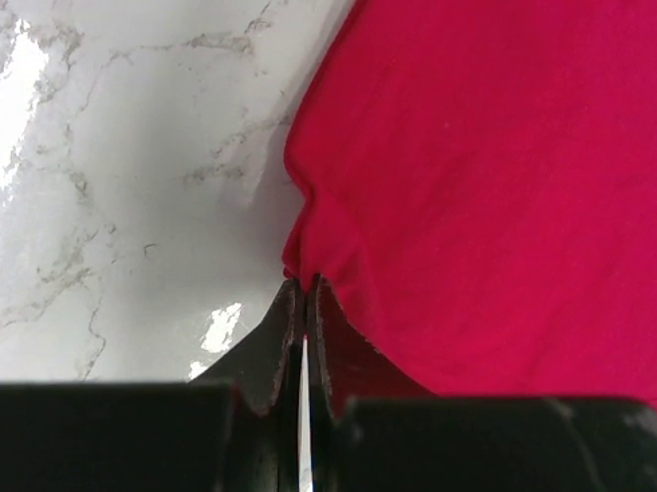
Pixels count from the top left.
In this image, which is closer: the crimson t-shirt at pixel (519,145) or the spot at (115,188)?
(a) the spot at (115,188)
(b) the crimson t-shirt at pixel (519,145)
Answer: a
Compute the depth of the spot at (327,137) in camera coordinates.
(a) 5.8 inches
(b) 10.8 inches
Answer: a
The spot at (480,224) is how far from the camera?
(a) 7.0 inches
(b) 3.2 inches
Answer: a
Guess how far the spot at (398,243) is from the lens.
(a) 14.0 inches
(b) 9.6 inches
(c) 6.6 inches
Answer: c
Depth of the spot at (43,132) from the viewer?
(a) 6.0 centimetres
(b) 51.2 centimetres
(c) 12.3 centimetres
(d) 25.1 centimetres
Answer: c
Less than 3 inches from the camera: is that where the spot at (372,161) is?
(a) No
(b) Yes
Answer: a
